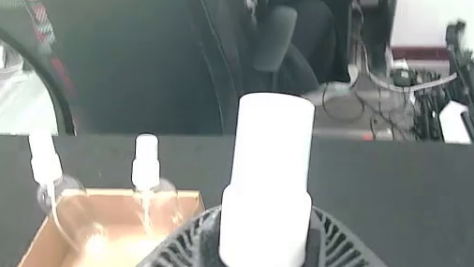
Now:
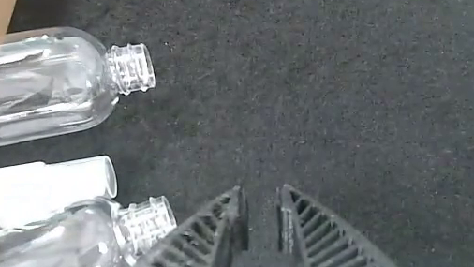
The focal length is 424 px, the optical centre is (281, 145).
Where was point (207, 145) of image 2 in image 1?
out of view
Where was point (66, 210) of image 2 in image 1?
out of view
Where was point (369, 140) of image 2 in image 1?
out of view
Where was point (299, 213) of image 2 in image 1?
on the gripper
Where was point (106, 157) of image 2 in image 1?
out of view
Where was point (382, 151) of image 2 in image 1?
out of view
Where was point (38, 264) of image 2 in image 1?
out of view
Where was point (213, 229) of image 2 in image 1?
on the gripper
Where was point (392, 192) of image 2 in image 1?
out of view
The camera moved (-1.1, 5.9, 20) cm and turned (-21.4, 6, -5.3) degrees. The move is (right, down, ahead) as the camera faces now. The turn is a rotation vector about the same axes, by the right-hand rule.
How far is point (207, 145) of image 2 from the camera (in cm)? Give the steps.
Same point in image 1: out of view, so can't triangulate
Depth by eye ~ 18.7 cm
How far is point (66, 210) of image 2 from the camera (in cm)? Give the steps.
Same point in image 1: out of view, so can't triangulate
Depth by eye ~ 15.6 cm
